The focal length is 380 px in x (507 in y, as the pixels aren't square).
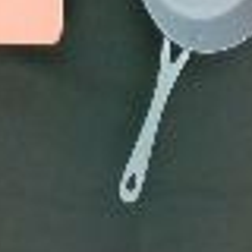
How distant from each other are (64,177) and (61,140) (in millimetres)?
27

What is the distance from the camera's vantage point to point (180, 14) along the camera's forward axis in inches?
11.19

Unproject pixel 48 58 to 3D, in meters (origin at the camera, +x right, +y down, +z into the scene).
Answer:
(-0.060, -0.039, 0.296)

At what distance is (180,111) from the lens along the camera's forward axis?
0.31m

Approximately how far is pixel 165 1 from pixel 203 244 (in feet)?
0.56

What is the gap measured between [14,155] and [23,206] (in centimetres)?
3.8

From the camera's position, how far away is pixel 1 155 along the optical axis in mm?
322

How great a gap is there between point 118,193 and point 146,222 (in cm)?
3.4

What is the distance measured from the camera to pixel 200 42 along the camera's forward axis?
0.875 ft

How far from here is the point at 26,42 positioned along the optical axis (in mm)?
262

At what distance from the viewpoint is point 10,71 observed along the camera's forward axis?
0.30 meters

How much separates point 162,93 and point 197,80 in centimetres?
4.8

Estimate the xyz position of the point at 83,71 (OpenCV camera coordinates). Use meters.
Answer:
(-0.033, -0.032, 0.300)

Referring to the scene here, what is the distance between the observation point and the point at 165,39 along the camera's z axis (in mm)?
261

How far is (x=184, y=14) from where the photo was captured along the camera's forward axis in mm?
285

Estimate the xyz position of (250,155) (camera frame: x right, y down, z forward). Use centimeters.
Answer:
(10.5, 1.9, 32.6)

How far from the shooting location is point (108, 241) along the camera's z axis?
0.35m

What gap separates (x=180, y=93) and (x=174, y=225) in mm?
96
